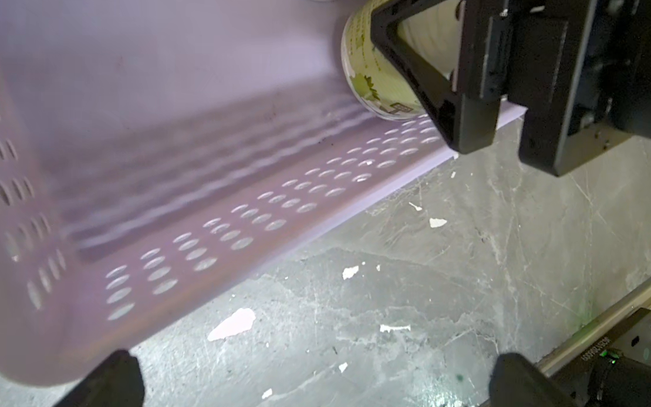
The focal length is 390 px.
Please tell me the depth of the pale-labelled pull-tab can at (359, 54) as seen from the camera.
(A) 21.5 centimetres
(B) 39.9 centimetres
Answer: A
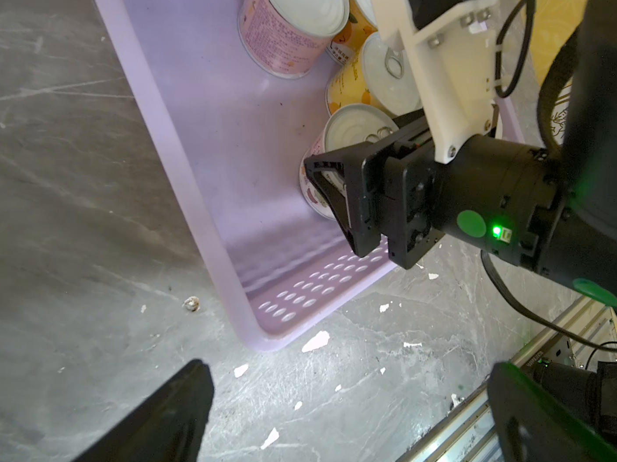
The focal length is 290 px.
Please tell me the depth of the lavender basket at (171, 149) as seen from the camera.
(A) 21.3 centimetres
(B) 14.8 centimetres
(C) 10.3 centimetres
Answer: B
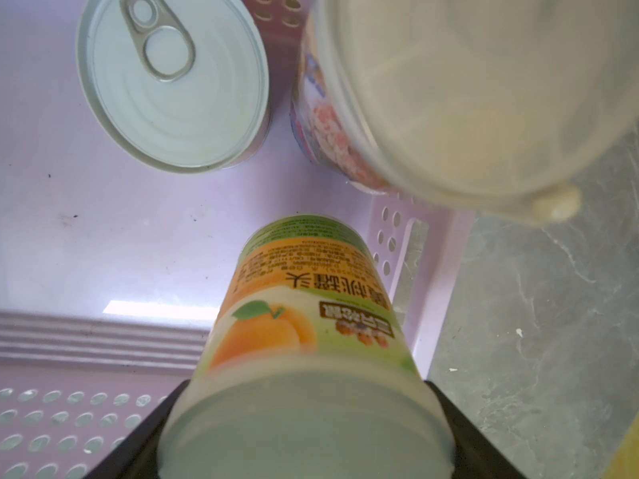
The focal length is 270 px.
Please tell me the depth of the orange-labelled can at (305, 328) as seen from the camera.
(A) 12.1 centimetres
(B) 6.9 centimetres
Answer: B
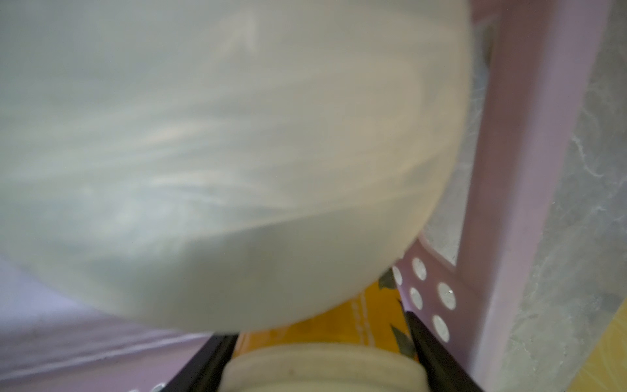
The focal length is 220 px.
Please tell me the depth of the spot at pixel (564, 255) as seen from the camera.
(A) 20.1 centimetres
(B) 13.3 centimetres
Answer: A
